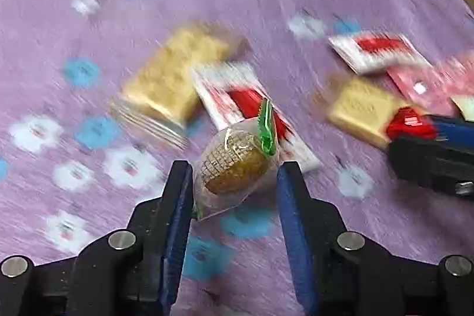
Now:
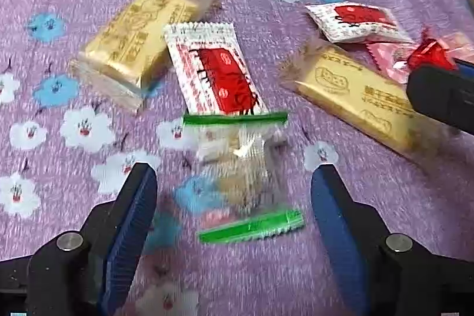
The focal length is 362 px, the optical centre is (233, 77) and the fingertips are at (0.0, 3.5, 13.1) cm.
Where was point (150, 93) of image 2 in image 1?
[190, 131]
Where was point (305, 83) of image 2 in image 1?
[335, 113]
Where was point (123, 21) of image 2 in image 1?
[157, 63]
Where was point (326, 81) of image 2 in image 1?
[355, 109]
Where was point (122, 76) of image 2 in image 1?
[162, 116]
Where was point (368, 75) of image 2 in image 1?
[392, 100]
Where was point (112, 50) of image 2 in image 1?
[150, 92]
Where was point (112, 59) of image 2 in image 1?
[151, 100]
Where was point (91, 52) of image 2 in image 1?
[129, 94]
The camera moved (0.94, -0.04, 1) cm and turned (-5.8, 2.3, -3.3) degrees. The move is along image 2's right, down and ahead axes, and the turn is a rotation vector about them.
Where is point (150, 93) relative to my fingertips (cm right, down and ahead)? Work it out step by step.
In image 1: (190, 131)
Lens distortion: small
Corrected for the turn = (190, 131) rotated by (5.8, -2.3, 3.3) degrees = (174, 91)
Parallax in x = 174 - 150 = 24 px
Pixels from centre = 174 - 233 = -59 px
Depth = (focal length · move right - pixels from centre · move ahead) / parallax = (362 · 0.94 - (-59) · 1) / 24 = (340.28 - (-59)) / 24 = 399.28 / 24 = 16.6 cm
Right of the camera = (x - centre x) · depth / focal length = (150 - 233) · 16.6 / 362 = -3.8 cm
Down from the camera = (y - centre y) · depth / focal length = (93 - 77) · 16.6 / 362 = 0.7 cm
From the fingertips = (right, down, depth) - fingertips = (-3.8, 0.7, 16.6) - (0.0, 3.5, 13.1) = (-3.8, -2.8, 3.5) cm
Is that point where the fingertips would close? no
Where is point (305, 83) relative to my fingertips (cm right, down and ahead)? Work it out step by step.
In image 1: (335, 113)
Lens distortion: too large to triangulate
Depth ≈ 17.6 cm
Right of the camera = (x - centre x) · depth / focal length = (305 - 233) · 17.6 / 362 = 3.5 cm
Down from the camera = (y - centre y) · depth / focal length = (83 - 77) · 17.6 / 362 = 0.3 cm
From the fingertips = (right, down, depth) - fingertips = (3.5, 0.3, 17.6) - (0.0, 3.5, 13.1) = (3.5, -3.2, 4.5) cm
Is that point where the fingertips would close? no
